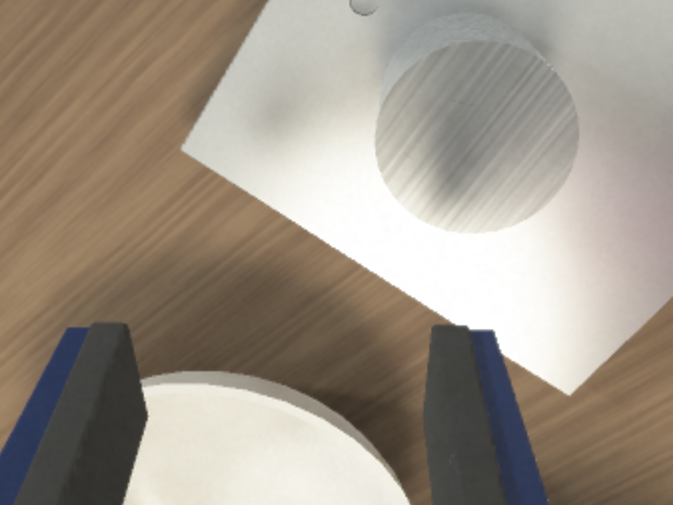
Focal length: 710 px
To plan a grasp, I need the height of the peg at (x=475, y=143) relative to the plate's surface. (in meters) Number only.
0.037
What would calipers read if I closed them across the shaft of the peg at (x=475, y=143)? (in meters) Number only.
0.041
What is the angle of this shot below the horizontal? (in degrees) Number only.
63
